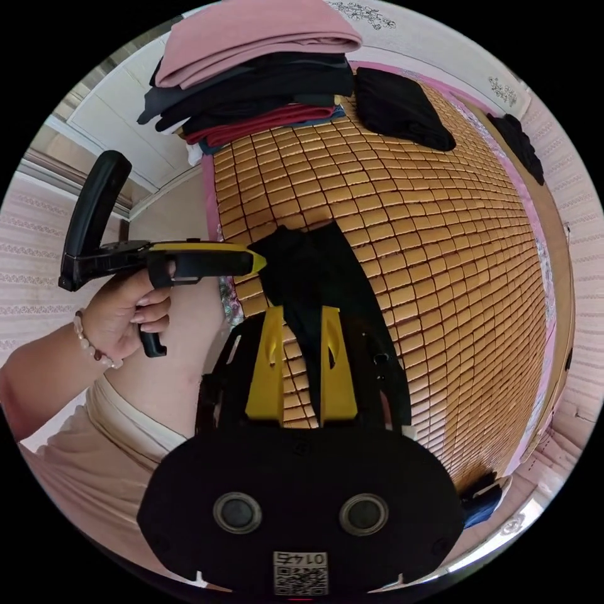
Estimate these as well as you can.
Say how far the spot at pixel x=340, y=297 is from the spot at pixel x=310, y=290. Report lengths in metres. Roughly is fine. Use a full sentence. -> A string stretched from the spot at pixel x=340, y=297 to the spot at pixel x=310, y=290 would measure 0.03 metres.
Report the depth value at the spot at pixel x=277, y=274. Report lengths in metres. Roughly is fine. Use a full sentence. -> In camera coordinates, the spot at pixel x=277, y=274 has a depth of 0.20 metres.
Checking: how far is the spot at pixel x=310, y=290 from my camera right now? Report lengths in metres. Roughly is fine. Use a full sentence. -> The photo places the spot at pixel x=310, y=290 at a depth of 0.20 metres.
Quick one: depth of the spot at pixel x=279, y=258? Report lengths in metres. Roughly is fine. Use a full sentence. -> Measured from the camera, the spot at pixel x=279, y=258 is 0.20 metres away.
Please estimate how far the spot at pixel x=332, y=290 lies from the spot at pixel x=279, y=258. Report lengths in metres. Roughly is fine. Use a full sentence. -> Going straight from the spot at pixel x=332, y=290 to the spot at pixel x=279, y=258 covers 0.07 metres.
